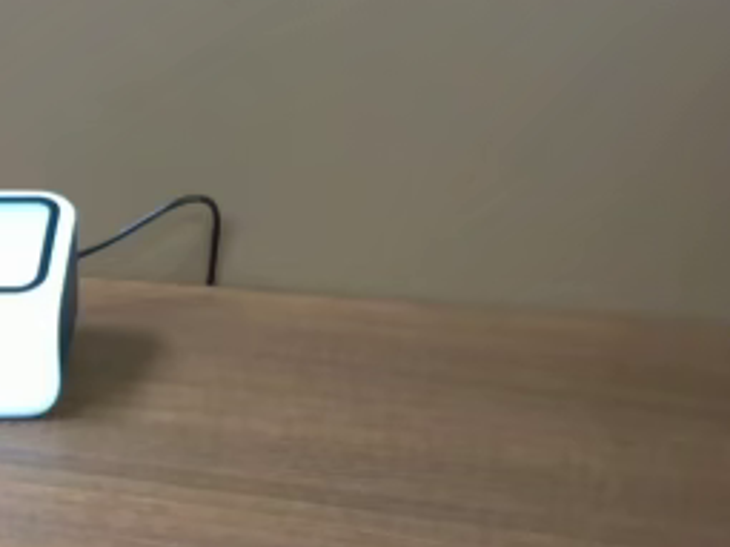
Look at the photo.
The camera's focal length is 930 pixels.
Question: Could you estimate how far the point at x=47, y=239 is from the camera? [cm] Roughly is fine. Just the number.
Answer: 50

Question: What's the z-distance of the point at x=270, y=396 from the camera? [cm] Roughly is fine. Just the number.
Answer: 51

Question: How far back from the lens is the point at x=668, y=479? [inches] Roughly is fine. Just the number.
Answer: 18

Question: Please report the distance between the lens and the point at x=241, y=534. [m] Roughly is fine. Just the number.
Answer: 0.40

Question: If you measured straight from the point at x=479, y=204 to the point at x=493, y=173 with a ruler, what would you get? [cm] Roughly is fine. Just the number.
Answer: 2

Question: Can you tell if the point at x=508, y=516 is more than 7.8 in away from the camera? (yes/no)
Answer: yes

